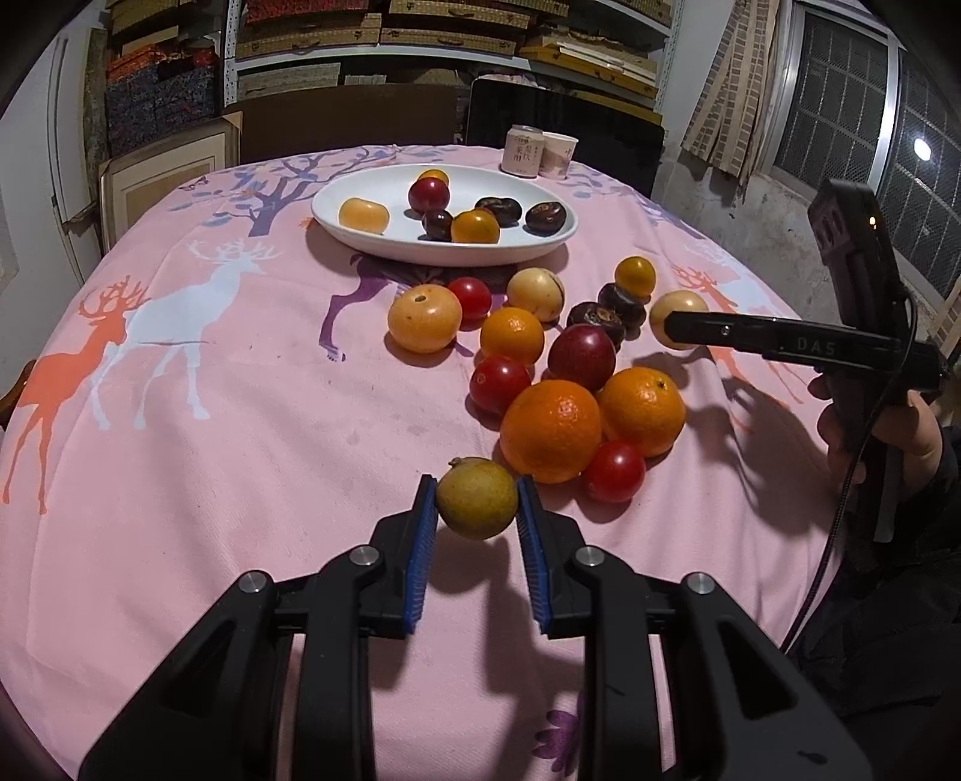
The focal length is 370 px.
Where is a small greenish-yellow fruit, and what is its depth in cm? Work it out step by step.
Position in the image: (476, 497)
Edge pixels: (441, 478), (513, 517)
Span in the image = sqrt((513 - 441)^2 + (517 - 478)^2) = 82 px
Actual span ≈ 2.5 cm
Distance = focal length * actual span / span in the image = 370 * 2.5 / 82 = 11.3 cm
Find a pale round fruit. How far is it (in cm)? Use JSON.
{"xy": [660, 316], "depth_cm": 20.1}
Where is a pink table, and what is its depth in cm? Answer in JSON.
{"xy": [241, 451], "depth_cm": 14.3}
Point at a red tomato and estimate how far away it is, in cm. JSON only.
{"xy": [614, 470], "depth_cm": 14.5}
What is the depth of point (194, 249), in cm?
25.3
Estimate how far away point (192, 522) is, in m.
0.11
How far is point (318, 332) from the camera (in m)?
0.21
